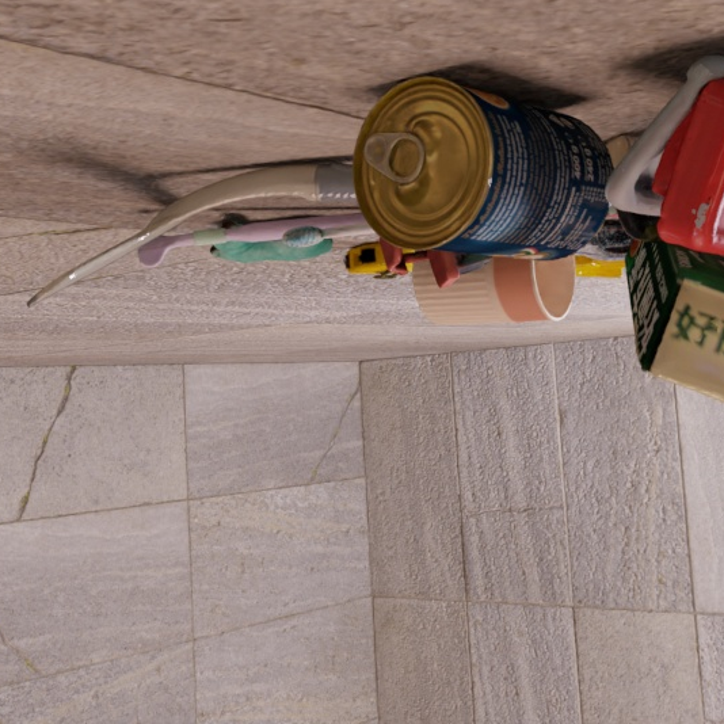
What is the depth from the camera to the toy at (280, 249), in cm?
91.2
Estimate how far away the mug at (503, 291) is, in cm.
99.1
